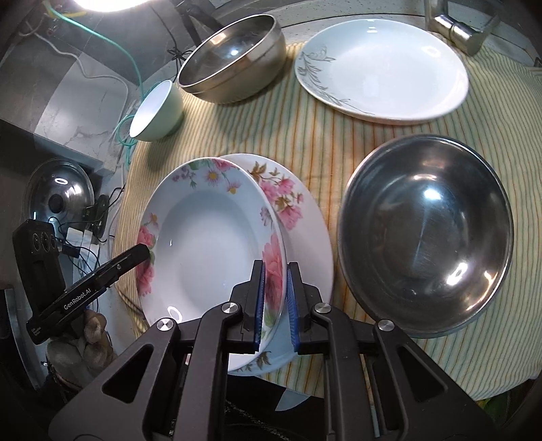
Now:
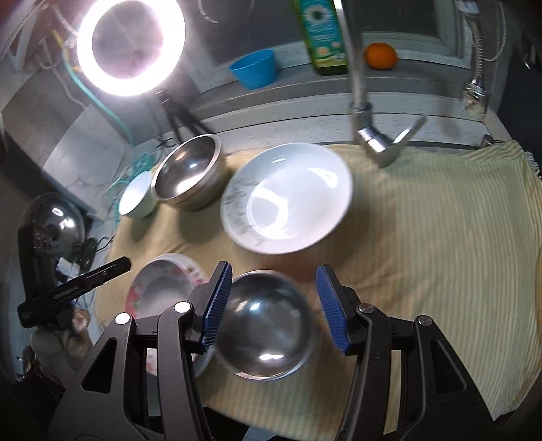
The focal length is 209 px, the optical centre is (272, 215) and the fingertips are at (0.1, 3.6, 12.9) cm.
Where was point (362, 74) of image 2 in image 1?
out of view
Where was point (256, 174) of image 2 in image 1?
[328, 49]
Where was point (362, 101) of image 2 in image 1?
out of view
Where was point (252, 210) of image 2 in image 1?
[337, 85]
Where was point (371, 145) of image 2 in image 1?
[456, 31]
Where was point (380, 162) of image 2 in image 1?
[467, 49]
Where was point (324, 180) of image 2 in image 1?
[428, 55]
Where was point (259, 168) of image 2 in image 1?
[331, 43]
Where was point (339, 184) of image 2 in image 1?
[445, 60]
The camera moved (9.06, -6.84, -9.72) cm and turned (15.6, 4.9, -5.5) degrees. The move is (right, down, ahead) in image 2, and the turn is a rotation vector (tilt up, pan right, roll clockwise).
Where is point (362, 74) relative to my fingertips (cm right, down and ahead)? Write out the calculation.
In image 1: out of view, so can't triangulate
Depth ≈ 20.7 cm
Right of the camera ≈ 11.7 cm
Down from the camera ≈ -18.2 cm
Offset = (right, down, depth) − fingertips = (11.7, -18.2, 20.7) − (0.1, 3.6, 12.9) = (11.6, -21.8, 7.8) cm
Between the fingers? no
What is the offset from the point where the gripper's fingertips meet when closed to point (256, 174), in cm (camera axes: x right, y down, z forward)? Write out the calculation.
In image 1: (328, 49)
Lens distortion: too large to triangulate
Depth ≈ 33.5 cm
Right of the camera = (x − centre x) × depth / focal length = (256 − 272) × 33.5 / 209 = -2.6 cm
Down from the camera = (y − centre y) × depth / focal length = (174 − 215) × 33.5 / 209 = -6.6 cm
Offset = (right, down, depth) − fingertips = (-2.6, -6.6, 33.5) − (0.1, 3.6, 12.9) = (-2.7, -10.2, 20.6) cm
Between the fingers? no
